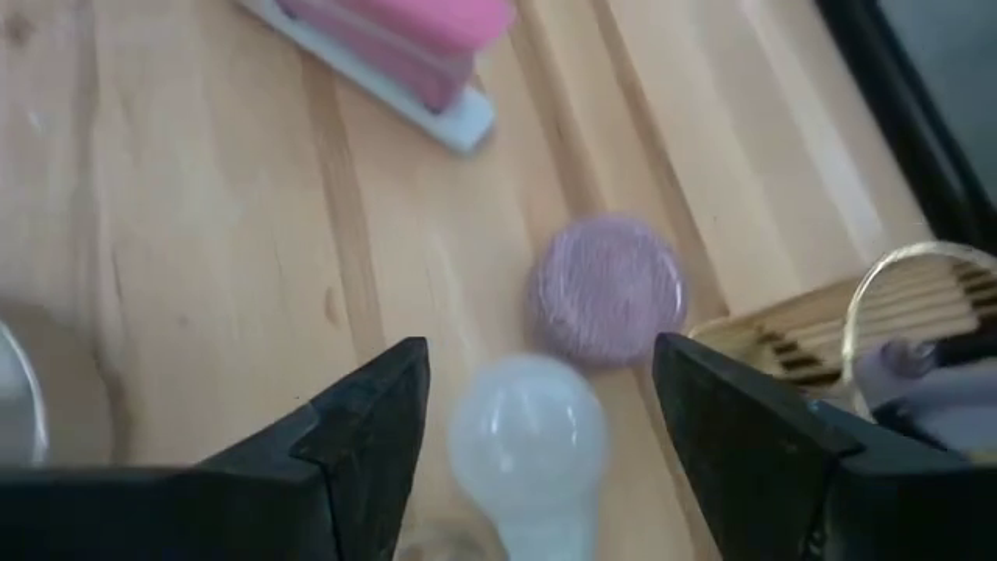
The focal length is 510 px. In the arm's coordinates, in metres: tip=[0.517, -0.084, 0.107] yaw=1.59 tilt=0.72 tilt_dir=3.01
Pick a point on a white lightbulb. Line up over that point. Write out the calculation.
White lightbulb: pixel (530, 440)
Spot straight below the gripper: (502, 396)
Offset right in the image ≈ 0.009 m
Offset up in the image ≈ -0.014 m
Image right, in the arm's axes = (cos(yaw), sin(yaw)) = (cos(1.59), sin(1.59)) = (-0.019, 1.000)
Image up, in the arm's axes = (-sin(yaw), cos(yaw)) = (-1.000, -0.019)
Move = offset right × image right + offset up × image up = 0.009 × (-0.019, 1.000) + (-0.014) × (-1.000, -0.019) = (0.014, 0.009) m
Goal = tip + move = (0.517, -0.084) + (0.014, 0.009) = (0.531, -0.075) m
Length of the move = √(0.014² + 0.009²) = 0.017 m
Lined up already (within 0.02 m)? 0.017 < 0.02, so yes
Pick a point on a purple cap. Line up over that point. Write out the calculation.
Purple cap: pixel (606, 292)
Spot straight below the gripper: (502, 396)
Offset right in the image ≈ 0.040 m
Offset up in the image ≈ 0.039 m
Image right, in the arm's axes = (cos(yaw), sin(yaw)) = (cos(1.59), sin(1.59)) = (-0.019, 1.000)
Image up, in the arm's axes = (-sin(yaw), cos(yaw)) = (-1.000, -0.019)
Move = offset right × image right + offset up × image up = 0.040 × (-0.019, 1.000) + 0.039 × (-1.000, -0.019) = (-0.040, 0.039) m
Goal = tip + move = (0.517, -0.084) + (-0.040, 0.039) = (0.477, -0.045) m
Length of the move = √((-0.040)² + 0.039²) = 0.056 m
Lined up already (within 0.02 m)? 0.056 ≥ 0.02, so no
